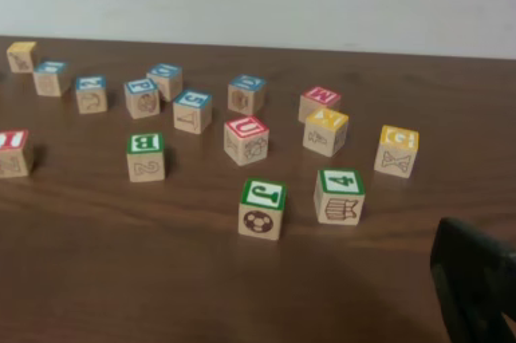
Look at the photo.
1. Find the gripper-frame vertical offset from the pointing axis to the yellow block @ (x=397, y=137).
Down 0.106 metres.
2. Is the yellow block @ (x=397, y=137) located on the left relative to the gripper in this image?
no
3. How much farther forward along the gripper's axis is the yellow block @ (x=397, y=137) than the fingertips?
Roughly 0.259 metres.
